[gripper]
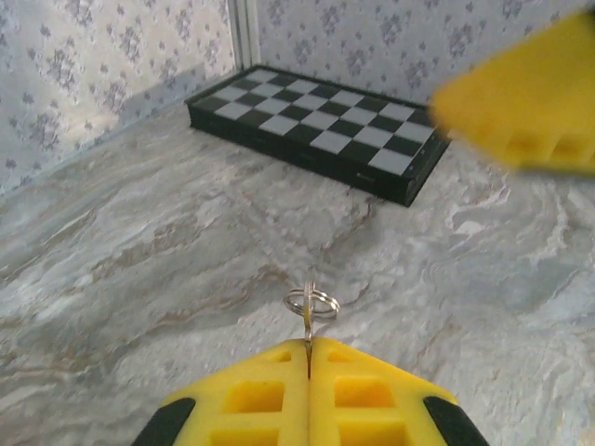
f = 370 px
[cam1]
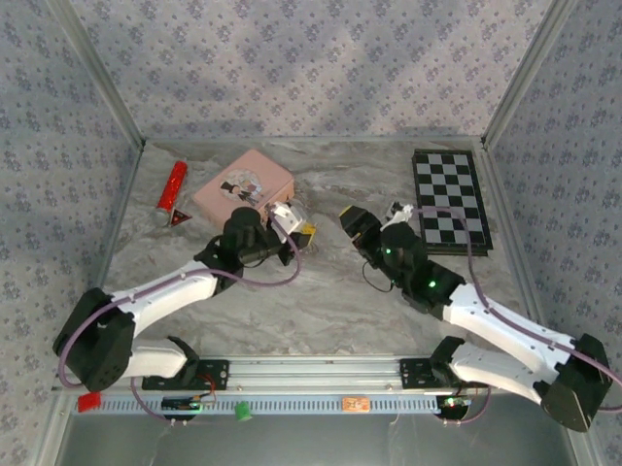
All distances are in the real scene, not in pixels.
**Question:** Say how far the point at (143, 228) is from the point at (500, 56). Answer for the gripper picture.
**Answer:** Just about 37.7 cm.

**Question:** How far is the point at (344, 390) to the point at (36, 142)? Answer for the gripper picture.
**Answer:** I get 57.2 cm.

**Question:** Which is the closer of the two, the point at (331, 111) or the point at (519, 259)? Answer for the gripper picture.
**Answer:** The point at (519, 259) is the nearer one.

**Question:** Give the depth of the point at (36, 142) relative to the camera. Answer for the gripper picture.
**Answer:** Somewhere near 48.6 cm.

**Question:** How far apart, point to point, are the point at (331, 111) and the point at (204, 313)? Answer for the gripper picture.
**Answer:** Best guess: 32.9 cm.

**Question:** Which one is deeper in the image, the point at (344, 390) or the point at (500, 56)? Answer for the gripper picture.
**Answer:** The point at (500, 56) sits farther back.

